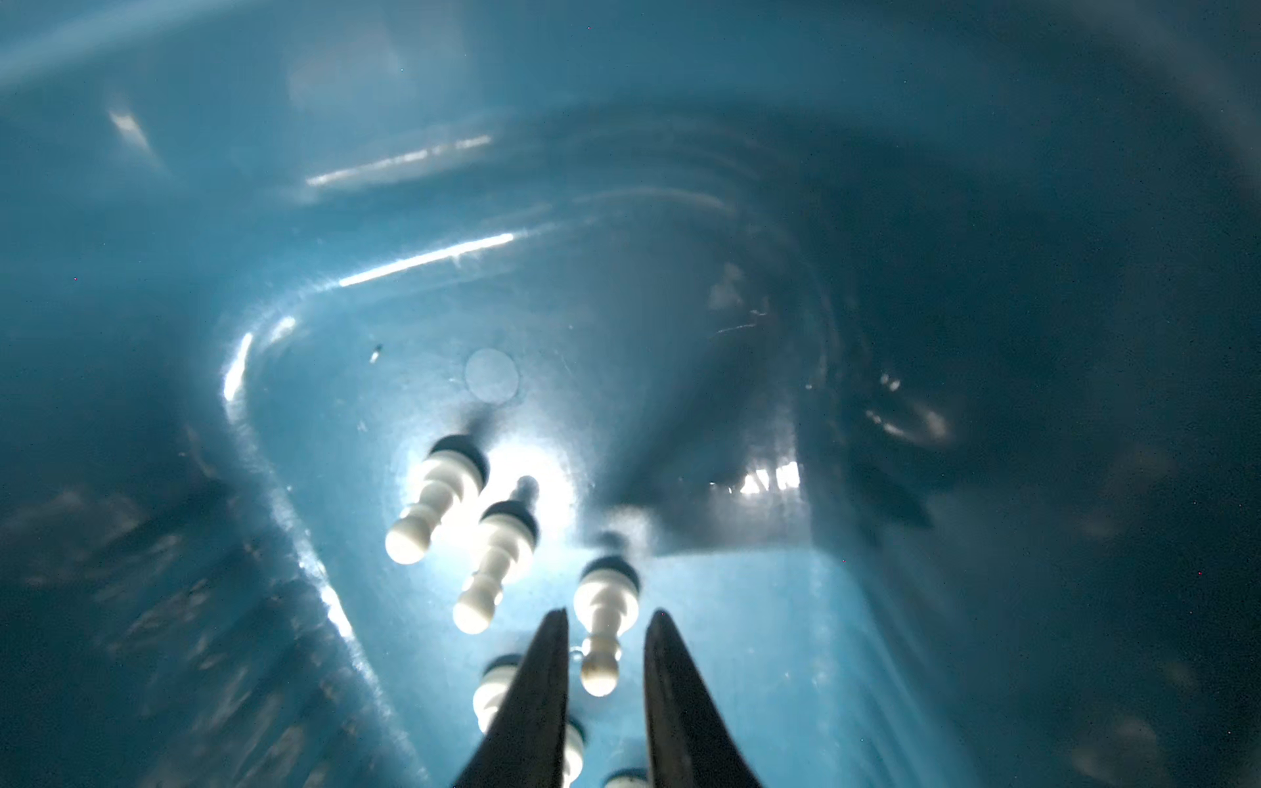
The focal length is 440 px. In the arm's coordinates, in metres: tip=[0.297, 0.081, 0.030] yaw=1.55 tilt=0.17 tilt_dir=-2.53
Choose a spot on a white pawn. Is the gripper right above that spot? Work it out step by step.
White pawn: pixel (606, 600)
Where the gripper would land: (608, 593)
Offset right in the image ~ -0.001 m
Offset up in the image ~ -0.003 m
Image right, in the arm's axes = (cos(yaw), sin(yaw)) = (cos(1.55), sin(1.55)) = (0.021, 1.000)
Image up, in the arm's axes = (-sin(yaw), cos(yaw)) = (-1.000, 0.021)
Move = offset right * image right + offset up * image up = -0.001 * (0.021, 1.000) + (-0.003) * (-1.000, 0.021) = (0.003, -0.001) m
Goal = tip + move = (0.297, 0.081) + (0.003, -0.001) = (0.300, 0.080) m
Distance to move = sqrt(0.003**2 + (-0.001)**2) = 0.003 m
Lined up (within 0.02 m)? 0.003 < 0.02, so yes
